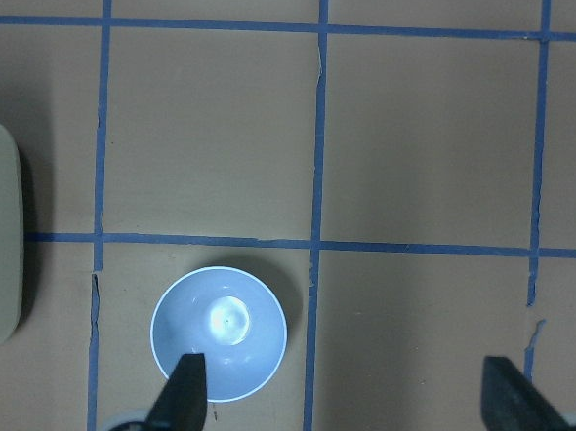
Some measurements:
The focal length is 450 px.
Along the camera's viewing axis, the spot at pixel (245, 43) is 50 centimeters out.
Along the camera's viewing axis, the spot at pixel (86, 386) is 52 centimeters out.
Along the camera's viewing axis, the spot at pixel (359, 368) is 50 centimeters out.
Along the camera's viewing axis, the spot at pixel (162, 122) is 51 centimeters out.
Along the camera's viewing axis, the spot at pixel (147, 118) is 51 centimeters out.
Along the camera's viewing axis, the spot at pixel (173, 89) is 51 centimeters out.
